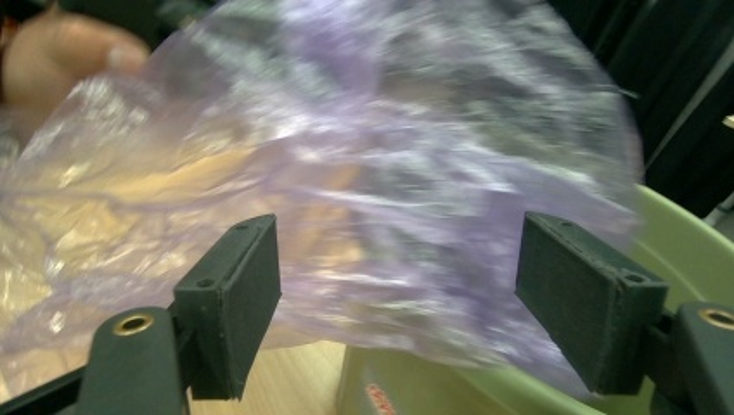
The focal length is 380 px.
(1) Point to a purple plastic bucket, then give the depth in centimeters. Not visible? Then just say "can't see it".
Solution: can't see it
